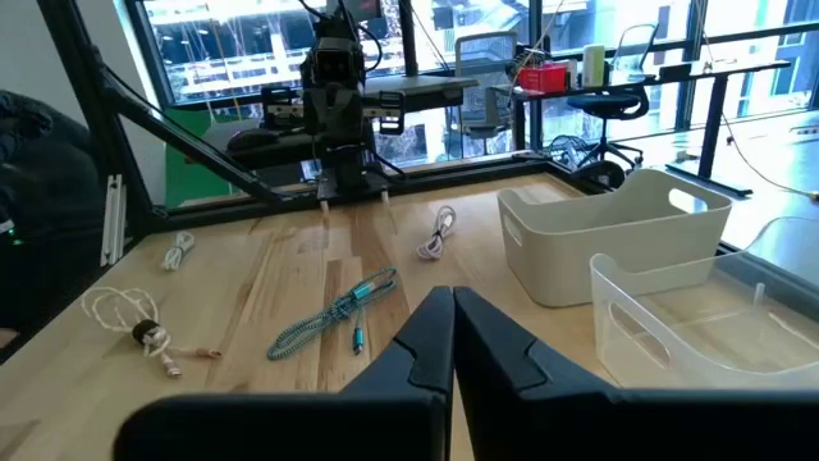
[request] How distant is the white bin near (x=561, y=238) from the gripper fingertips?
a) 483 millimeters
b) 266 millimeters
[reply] b
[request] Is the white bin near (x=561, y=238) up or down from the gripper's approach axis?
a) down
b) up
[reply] a
